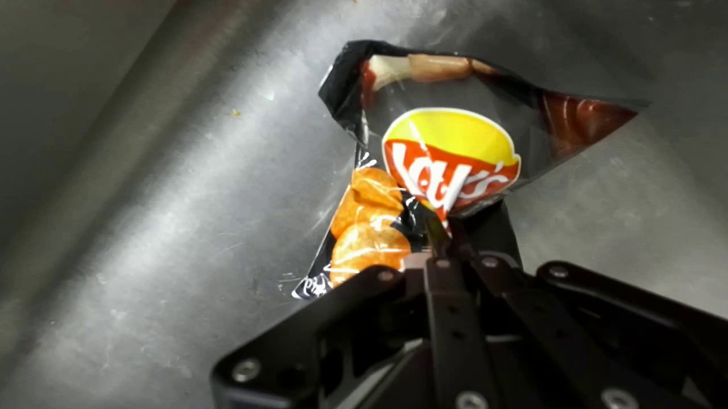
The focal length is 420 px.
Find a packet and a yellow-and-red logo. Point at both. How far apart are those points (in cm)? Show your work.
Packet: at (461, 131), depth ≈ 14.5 cm
Yellow-and-red logo: at (451, 157), depth ≈ 14.6 cm
Gap across the image ≈ 1.0 cm
Depth gap = 14.6 - 14.5 = 0.1 cm
Straight-line distance = √(gap across the image² + depth gap²) = √(1.0² + 0.1²) = 1.0 cm
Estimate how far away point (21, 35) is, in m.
0.18
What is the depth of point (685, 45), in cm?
20.1
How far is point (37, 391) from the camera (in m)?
0.28
